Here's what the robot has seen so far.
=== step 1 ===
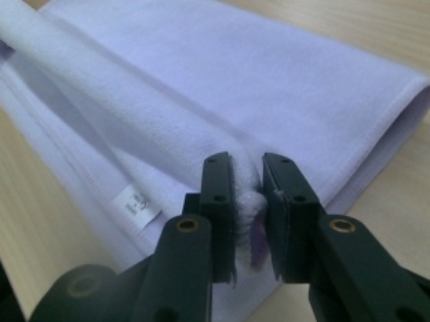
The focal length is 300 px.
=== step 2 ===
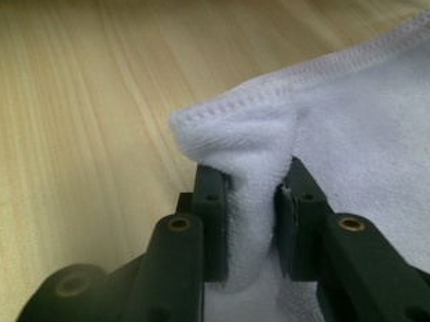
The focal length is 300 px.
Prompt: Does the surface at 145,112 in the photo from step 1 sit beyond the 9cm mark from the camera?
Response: yes

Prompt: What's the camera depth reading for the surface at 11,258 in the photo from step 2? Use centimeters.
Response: 11.3cm

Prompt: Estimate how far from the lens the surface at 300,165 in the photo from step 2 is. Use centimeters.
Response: 9.5cm

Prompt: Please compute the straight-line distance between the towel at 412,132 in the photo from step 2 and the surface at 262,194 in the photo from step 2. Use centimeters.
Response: 7.9cm

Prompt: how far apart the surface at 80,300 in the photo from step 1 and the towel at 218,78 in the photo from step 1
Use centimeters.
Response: 18.2cm

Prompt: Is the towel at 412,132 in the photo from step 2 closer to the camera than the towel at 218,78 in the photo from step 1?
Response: yes

